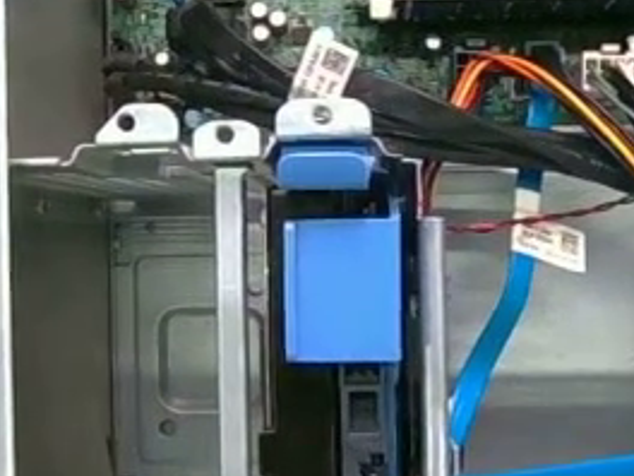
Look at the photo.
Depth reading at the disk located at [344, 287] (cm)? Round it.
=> about 17 centimetres
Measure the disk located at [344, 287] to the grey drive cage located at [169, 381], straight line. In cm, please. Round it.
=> about 17 centimetres
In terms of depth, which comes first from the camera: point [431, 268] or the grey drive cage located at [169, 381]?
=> point [431, 268]
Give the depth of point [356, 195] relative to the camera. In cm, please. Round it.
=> about 18 centimetres
